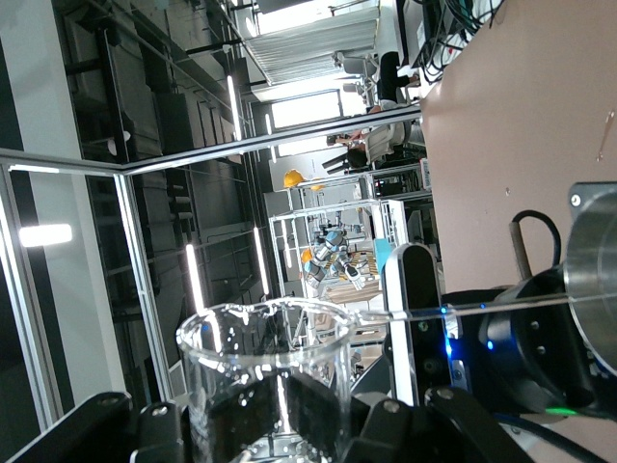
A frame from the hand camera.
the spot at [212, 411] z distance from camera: 92 mm
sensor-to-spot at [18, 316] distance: 954 mm
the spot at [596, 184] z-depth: 161 mm
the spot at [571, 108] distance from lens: 478 mm
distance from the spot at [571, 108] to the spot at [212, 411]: 567 mm
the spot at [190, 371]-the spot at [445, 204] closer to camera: the spot at [190, 371]
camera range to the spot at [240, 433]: 92 mm
